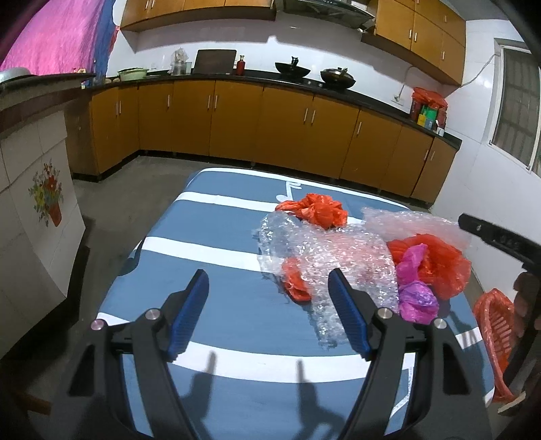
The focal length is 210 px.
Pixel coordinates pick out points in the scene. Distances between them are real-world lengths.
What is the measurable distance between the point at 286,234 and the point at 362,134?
1548mm

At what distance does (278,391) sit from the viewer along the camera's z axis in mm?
134

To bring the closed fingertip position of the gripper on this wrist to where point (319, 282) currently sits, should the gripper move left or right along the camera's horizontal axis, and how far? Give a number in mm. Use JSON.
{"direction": "right", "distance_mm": 49}

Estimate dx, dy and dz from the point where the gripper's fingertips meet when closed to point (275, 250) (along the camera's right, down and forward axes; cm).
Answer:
(0.6, 0.0, 11.4)

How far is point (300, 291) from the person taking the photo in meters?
0.22

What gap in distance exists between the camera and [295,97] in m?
1.32

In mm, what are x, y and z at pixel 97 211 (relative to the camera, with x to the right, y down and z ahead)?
(-1081, -61, 966)

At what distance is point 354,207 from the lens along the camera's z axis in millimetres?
413

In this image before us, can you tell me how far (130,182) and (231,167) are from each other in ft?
2.75

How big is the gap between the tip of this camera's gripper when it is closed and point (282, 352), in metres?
0.10

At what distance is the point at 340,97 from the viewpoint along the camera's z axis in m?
1.29

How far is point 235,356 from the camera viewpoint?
0.510ft

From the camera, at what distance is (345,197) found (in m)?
0.44

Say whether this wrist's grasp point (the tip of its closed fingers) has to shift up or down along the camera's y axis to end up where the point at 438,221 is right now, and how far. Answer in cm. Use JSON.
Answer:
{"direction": "up", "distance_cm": 3.5}

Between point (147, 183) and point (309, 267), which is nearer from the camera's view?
point (309, 267)

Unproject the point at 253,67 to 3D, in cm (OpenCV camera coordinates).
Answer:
(-16.4, -148.3, 159.7)

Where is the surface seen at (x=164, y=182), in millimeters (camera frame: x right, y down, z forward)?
(-760, -276, 1336)

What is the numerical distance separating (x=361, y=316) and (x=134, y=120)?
2001mm

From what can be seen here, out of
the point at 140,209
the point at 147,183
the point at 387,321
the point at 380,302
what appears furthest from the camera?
the point at 147,183

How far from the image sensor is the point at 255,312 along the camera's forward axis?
0.649 ft

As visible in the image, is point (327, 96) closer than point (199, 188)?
No

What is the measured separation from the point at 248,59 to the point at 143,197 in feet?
5.19

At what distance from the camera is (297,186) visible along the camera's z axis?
44.2 centimetres

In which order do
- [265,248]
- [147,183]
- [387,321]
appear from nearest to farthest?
[387,321]
[265,248]
[147,183]

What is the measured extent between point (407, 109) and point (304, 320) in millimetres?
2435

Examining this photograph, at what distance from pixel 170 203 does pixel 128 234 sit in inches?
13.67
